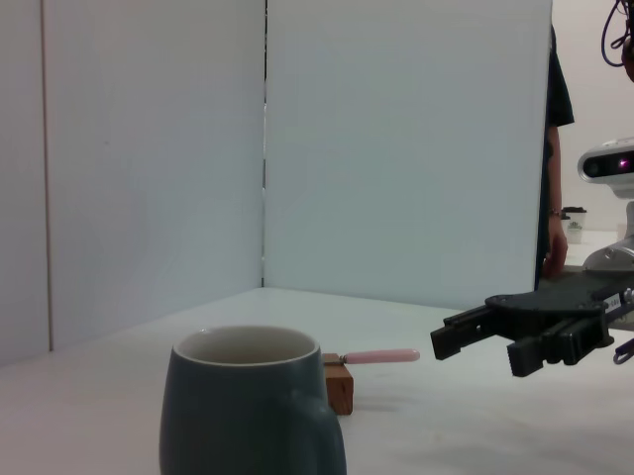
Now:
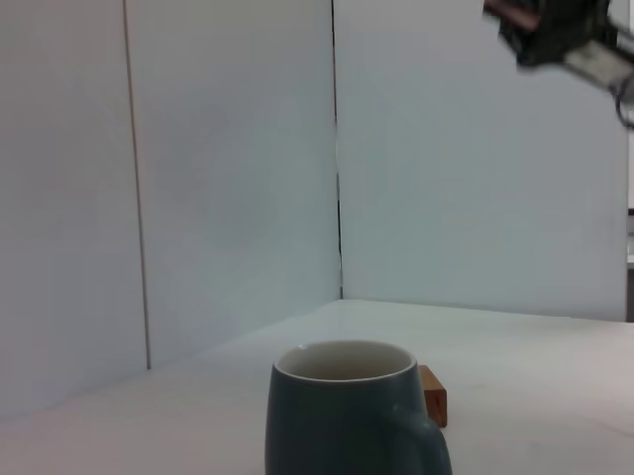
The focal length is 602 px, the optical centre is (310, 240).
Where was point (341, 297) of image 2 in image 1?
[262, 285]
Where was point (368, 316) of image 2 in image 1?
[286, 304]
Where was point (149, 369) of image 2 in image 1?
[51, 352]
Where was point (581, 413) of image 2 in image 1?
[480, 403]
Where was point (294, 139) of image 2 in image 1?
[220, 121]
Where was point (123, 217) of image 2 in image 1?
[28, 189]
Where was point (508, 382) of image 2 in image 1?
[414, 372]
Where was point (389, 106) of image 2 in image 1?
[318, 96]
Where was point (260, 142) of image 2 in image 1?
[183, 122]
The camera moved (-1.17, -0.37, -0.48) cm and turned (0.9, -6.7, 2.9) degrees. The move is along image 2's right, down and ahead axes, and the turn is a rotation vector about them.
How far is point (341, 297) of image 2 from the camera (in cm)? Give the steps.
Same point in image 1: (262, 285)
Lens distortion: small
Without the rotation = (262, 285) rotated by (-0.9, 6.7, -2.9) degrees = (335, 295)
Shift in x = 335 - 341 = -6 px, too small to triangulate
Estimated depth ≈ 103.6 cm
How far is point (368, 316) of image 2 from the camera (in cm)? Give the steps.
Same point in image 1: (286, 304)
Lens distortion: small
Without the rotation = (286, 304) rotated by (-0.9, 6.7, -2.9) degrees = (360, 313)
Shift in x = 360 - 368 = -8 px, too small to triangulate
Estimated depth ≈ 90.0 cm
